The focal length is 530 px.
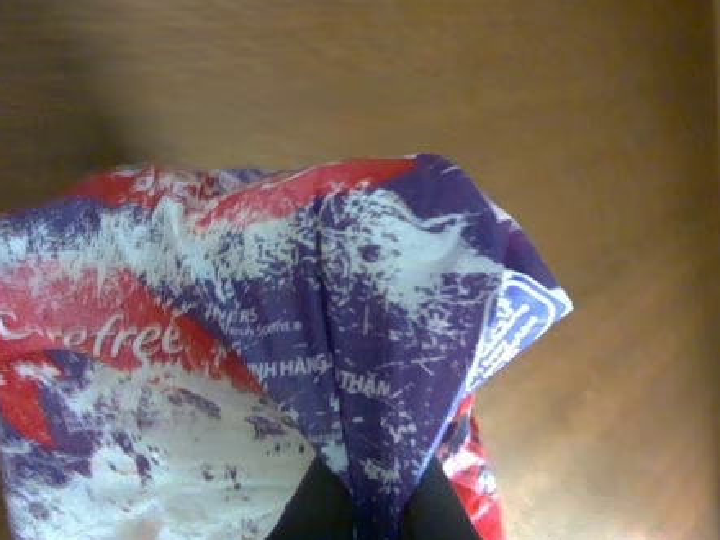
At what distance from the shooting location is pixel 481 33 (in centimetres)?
26.6

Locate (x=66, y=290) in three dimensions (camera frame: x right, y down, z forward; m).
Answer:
(-0.057, 0.004, 0.104)

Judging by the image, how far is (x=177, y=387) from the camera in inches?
3.86

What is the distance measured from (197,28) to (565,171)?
232 millimetres

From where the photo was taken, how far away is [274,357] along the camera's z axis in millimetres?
77

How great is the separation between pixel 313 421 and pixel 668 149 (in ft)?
1.452

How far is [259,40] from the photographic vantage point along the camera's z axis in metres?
0.190

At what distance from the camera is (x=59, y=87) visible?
153 millimetres

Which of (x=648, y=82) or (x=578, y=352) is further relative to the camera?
(x=648, y=82)

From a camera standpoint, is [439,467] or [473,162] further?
[473,162]

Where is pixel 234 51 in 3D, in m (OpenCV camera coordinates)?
(-0.043, -0.076, 0.185)

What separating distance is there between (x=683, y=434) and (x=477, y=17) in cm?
41.0

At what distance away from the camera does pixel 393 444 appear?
0.225 feet

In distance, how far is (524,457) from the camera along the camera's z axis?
30.9cm

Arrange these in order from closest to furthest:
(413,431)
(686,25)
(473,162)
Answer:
(413,431)
(473,162)
(686,25)

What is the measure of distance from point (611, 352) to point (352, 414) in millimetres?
351

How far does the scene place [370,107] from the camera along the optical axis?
224 millimetres

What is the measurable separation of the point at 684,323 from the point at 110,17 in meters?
0.479

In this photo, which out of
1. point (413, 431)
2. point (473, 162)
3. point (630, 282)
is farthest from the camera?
point (630, 282)

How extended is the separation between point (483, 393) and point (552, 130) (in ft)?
0.521

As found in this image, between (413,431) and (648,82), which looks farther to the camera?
(648,82)

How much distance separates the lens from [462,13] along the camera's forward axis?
25.6 centimetres

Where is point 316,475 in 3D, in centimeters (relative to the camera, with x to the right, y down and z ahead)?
(-0.6, 2.9, 7.5)
